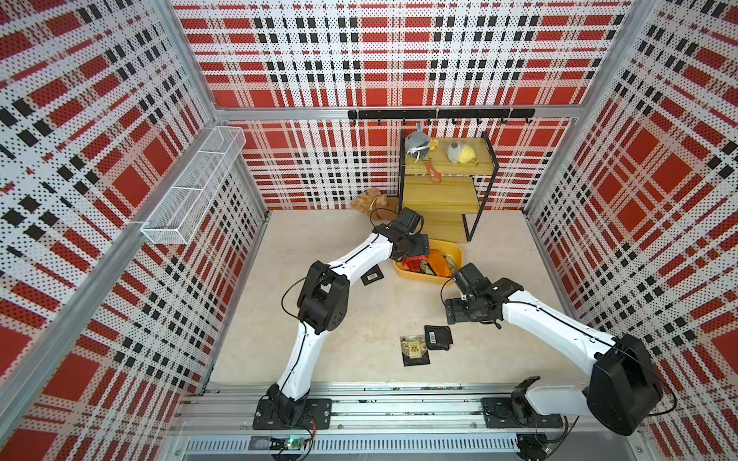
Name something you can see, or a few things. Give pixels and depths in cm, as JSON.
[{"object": "yellow white plush toy", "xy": [457, 153], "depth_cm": 86.6}, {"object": "black folded tea bag", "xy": [438, 337], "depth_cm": 88.2}, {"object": "grey plush toy", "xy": [417, 143], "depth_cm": 87.0}, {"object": "red orange small tool", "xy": [435, 177], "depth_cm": 86.2}]
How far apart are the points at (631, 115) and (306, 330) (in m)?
1.005
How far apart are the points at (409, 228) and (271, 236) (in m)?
0.667
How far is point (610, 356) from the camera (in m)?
0.440
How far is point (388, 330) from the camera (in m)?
0.907
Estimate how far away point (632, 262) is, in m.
0.764
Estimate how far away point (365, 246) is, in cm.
66.5
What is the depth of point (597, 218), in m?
0.888
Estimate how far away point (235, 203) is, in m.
1.078
